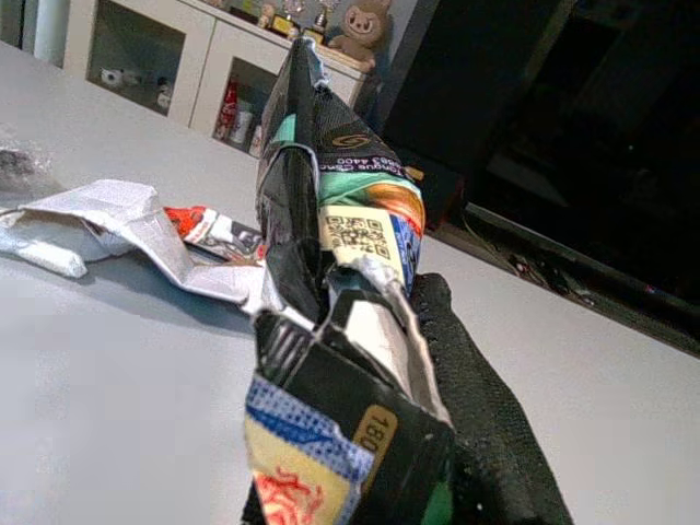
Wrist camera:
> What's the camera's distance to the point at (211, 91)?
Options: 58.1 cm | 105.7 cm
105.7 cm
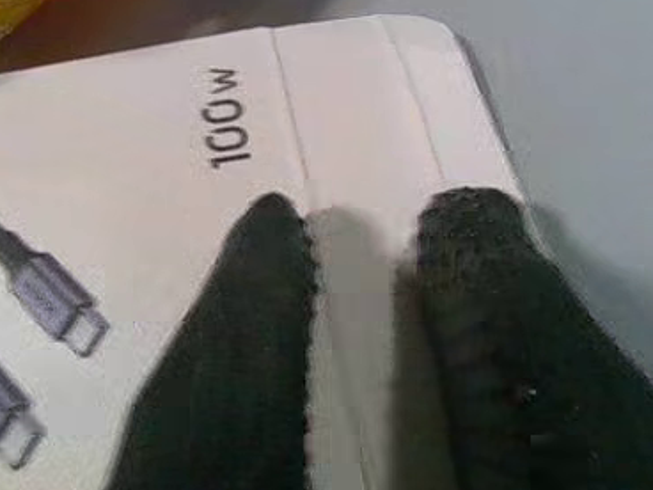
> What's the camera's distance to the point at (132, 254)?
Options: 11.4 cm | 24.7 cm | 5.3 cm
11.4 cm
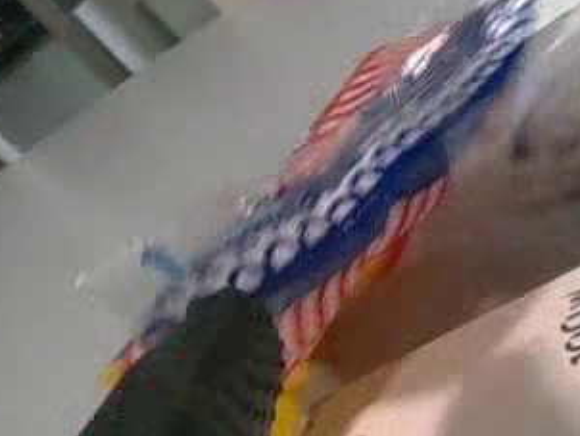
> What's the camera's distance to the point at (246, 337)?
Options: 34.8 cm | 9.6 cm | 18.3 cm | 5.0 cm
9.6 cm
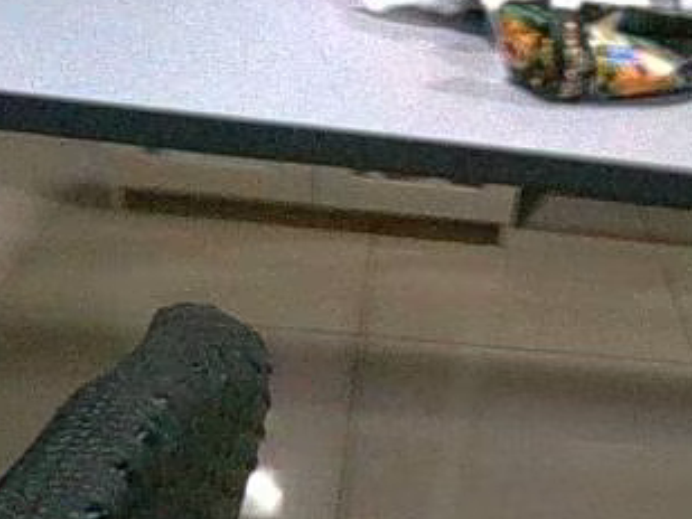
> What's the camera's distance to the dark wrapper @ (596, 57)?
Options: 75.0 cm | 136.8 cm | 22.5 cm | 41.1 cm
41.1 cm
